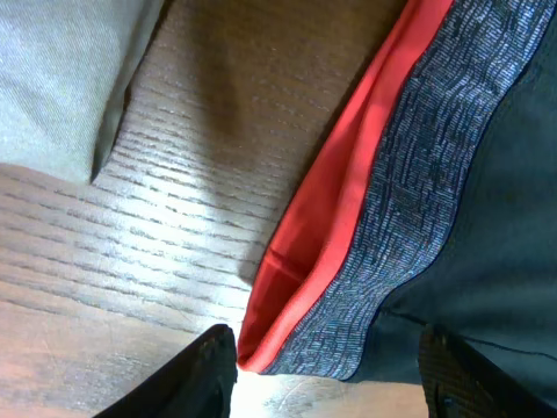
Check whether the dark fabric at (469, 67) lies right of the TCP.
yep
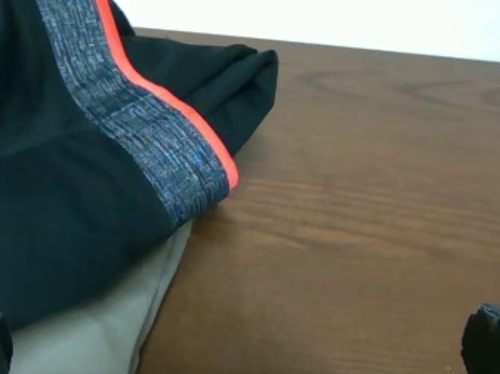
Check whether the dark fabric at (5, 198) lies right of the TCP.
nope
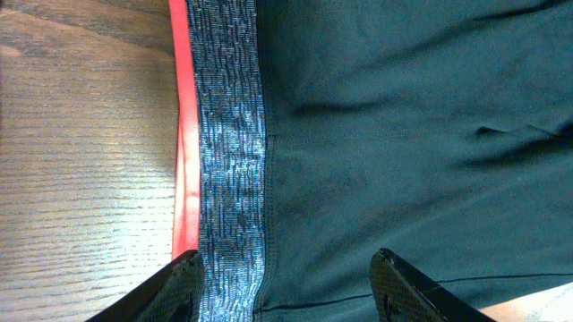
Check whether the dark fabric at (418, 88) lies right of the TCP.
yep
